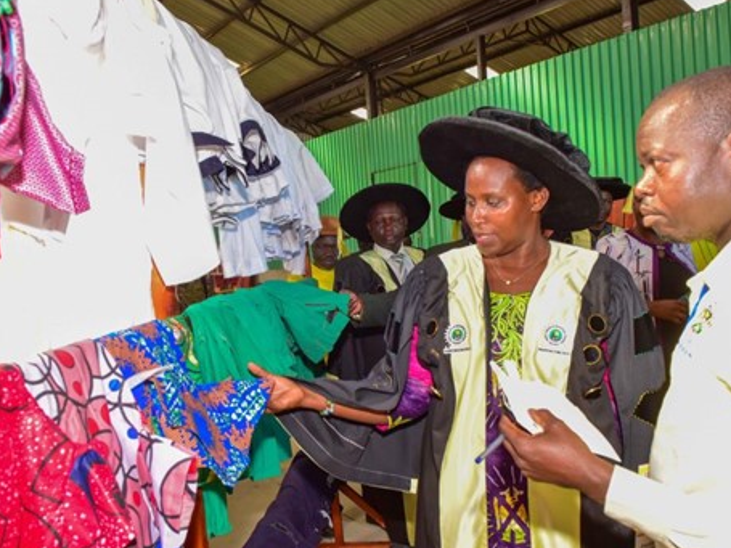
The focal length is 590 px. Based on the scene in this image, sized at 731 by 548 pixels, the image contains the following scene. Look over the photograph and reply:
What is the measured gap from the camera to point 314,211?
3066 millimetres

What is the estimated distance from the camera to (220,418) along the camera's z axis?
1365 millimetres

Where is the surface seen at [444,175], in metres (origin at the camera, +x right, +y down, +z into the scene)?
(0.28, -0.35, 2.13)

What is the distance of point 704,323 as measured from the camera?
104 cm

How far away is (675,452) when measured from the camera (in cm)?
102

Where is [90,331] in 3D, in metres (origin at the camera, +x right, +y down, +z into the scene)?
(-0.58, 0.12, 1.21)

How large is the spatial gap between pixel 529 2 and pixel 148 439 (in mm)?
9129

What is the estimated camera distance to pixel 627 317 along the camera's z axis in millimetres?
1697

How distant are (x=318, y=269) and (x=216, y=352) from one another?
13.7 feet

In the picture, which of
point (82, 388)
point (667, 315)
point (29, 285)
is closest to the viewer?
point (82, 388)

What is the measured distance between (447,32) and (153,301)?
946 cm

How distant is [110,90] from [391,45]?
33.2 feet

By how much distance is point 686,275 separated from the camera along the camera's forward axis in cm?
380

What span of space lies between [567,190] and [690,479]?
105 cm

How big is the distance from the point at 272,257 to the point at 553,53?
10.9 metres

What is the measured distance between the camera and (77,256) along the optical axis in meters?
1.22

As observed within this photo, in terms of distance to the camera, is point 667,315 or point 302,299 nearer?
point 302,299

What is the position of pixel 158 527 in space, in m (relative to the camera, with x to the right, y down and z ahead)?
(-0.36, 0.44, 0.99)

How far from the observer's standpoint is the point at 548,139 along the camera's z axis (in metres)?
1.76

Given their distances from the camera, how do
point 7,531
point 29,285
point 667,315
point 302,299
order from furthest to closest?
point 667,315 > point 302,299 > point 29,285 > point 7,531

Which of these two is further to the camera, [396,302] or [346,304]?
[346,304]

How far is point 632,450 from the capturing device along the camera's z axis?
1.70 metres
